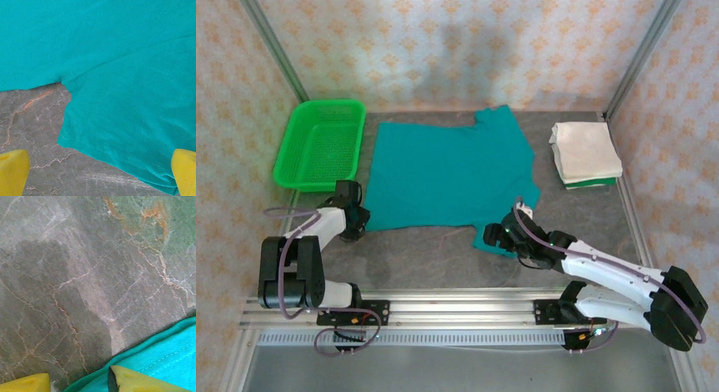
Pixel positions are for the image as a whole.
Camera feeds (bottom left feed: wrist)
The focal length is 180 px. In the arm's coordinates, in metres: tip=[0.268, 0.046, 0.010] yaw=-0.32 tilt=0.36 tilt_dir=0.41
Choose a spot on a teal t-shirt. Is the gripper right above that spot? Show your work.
Teal t-shirt: pixel (171, 373)
Spot straight below the gripper: (76, 373)
Gap right in the image ~ 0.056 m
Gap up in the image ~ -0.008 m
Image right, in the arm's axes = (cos(yaw), sin(yaw)) = (cos(-0.32), sin(-0.32)) = (0.949, -0.315)
Image up, in the arm's axes = (-sin(yaw), cos(yaw)) = (0.315, 0.949)
Move = gap right * image right + gap up * image up = 0.056 * (0.949, -0.315) + (-0.008) * (0.315, 0.949) = (0.051, -0.025) m
New position = tip + move = (0.268, 0.046) + (0.051, -0.025) = (0.319, 0.021) m
Distance to move = sqrt(0.051**2 + (-0.025)**2) = 0.057 m
Lined up (within 0.02 m)? 0.057 >= 0.02, so no
